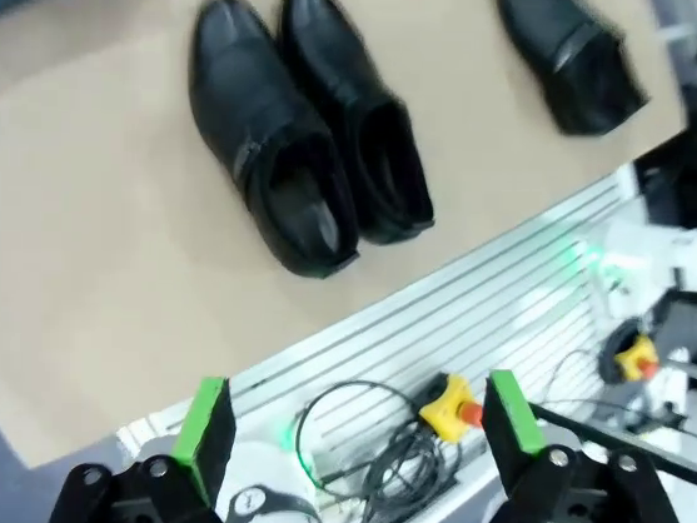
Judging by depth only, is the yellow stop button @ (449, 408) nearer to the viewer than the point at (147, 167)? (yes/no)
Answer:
no
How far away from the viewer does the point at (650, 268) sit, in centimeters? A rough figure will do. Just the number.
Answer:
71
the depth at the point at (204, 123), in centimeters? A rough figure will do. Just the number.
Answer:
36
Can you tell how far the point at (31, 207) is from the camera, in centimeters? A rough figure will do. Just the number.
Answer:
32
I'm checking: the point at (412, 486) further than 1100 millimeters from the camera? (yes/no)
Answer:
no
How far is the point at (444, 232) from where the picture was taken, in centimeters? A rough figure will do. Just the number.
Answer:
49
